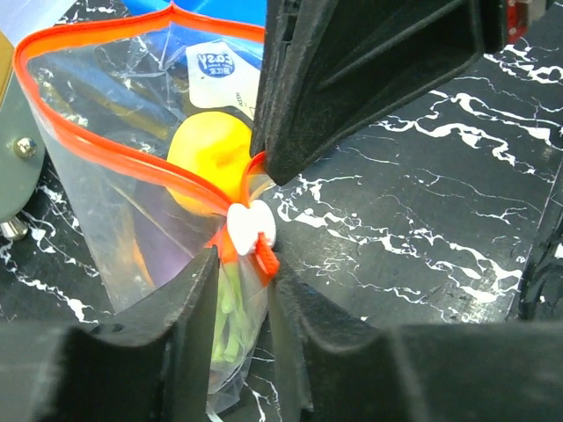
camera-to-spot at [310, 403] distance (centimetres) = 5.8
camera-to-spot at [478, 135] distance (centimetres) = 39.4
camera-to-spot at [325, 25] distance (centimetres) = 10.6
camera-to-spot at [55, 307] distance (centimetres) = 36.2
